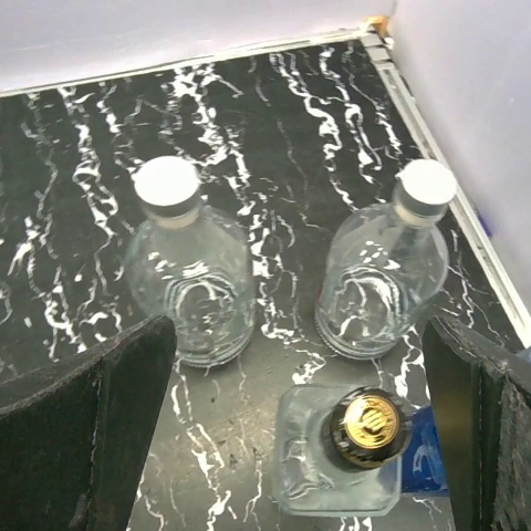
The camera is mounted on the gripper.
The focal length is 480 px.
Assuming grippers parked at each side edge of the image and the closer one picks things up, will the left gripper pick up the black gold-printed cap seen at [367, 425]? Answer: no
If they were exactly equal in size, which would fill more of the frame: the black gold-printed cap seen at [367, 425] or the bottle seen at [188, 260]? Answer: the black gold-printed cap
If the robot's leftward approach in the camera view was meant to end in line with the bottle seen at [188, 260], which error did it make, stopped short or overshot? Answer: stopped short
Reading this image like a line of English text, which would you reach first, the black gold-printed cap seen at [367, 425] or the bottle seen at [188, 260]? Answer: the bottle
Would the black gold-printed cap seen at [367, 425] need a longer hook than the bottle seen at [188, 260] to pull it in to the camera? Answer: no
